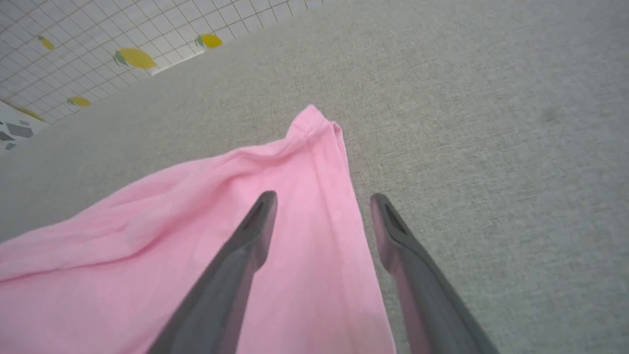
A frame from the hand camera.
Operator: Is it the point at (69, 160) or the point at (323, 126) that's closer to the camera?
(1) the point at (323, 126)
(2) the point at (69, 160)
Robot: 1
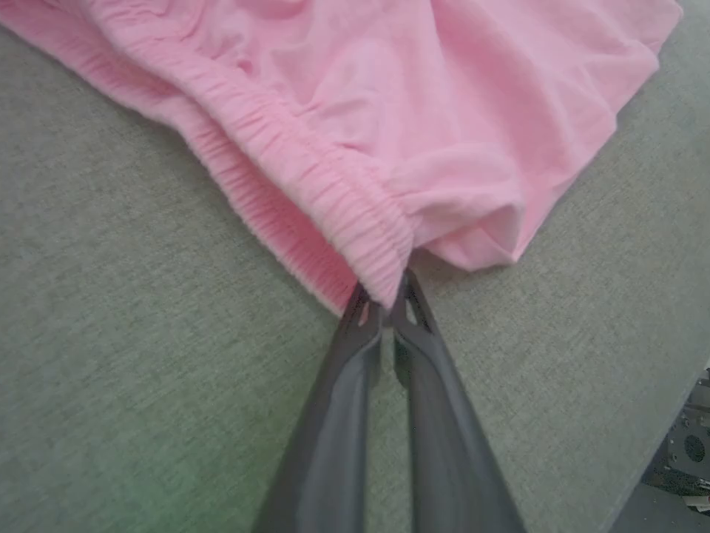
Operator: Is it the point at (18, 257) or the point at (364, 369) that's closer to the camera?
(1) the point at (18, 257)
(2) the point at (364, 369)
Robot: 2
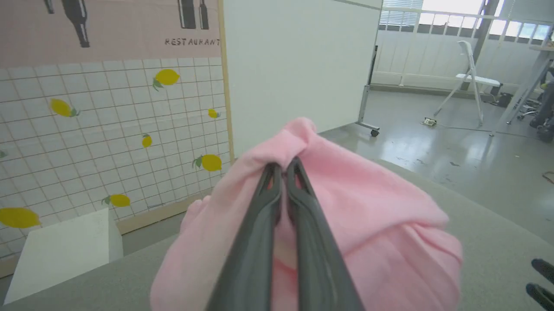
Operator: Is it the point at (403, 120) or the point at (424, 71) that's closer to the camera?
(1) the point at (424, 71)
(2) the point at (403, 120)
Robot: 2
